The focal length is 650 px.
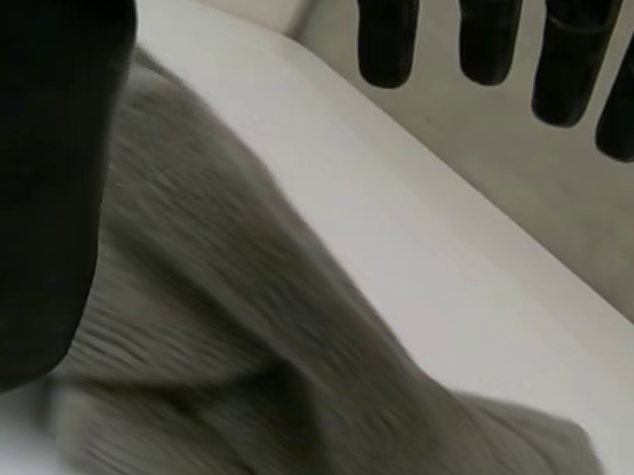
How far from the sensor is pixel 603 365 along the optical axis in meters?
0.507

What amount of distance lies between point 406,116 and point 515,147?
16.5cm

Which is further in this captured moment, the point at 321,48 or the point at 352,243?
the point at 321,48

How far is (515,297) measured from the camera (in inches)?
21.22

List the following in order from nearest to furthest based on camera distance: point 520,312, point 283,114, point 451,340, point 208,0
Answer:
1. point 451,340
2. point 520,312
3. point 283,114
4. point 208,0

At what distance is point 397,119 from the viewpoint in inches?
33.68

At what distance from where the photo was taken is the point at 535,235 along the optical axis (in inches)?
27.91

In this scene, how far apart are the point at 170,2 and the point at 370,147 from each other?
0.316 m

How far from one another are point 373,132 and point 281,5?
299 mm

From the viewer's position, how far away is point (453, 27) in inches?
31.69

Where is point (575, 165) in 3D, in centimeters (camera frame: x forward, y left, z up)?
(68.4, -27.6, 7.7)

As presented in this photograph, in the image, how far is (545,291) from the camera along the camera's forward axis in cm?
58.6

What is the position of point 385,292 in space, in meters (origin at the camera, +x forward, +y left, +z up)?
(0.441, -0.047, -0.038)

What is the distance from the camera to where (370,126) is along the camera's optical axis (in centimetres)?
77.7

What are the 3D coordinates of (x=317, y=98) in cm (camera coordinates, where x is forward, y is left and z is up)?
(77.6, -0.2, 16.1)

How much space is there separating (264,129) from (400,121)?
0.297 meters

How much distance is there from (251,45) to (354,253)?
45.6cm

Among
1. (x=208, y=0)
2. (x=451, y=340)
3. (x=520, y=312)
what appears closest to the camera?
(x=451, y=340)

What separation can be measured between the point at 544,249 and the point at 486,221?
77 mm

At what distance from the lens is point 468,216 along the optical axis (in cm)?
66.4

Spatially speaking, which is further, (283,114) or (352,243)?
(283,114)

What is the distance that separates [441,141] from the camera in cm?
80.6

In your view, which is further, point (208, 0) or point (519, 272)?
point (208, 0)
